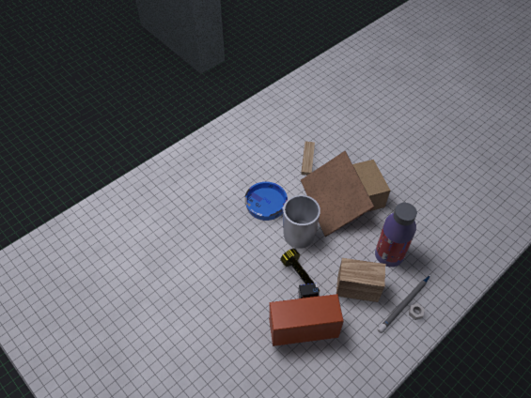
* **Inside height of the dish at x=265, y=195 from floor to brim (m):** 0.012
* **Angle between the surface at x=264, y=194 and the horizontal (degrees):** 0
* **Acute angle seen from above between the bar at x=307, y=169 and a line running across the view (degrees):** 82
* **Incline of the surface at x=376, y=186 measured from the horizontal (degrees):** 0
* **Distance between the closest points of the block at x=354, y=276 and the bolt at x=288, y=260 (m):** 0.024
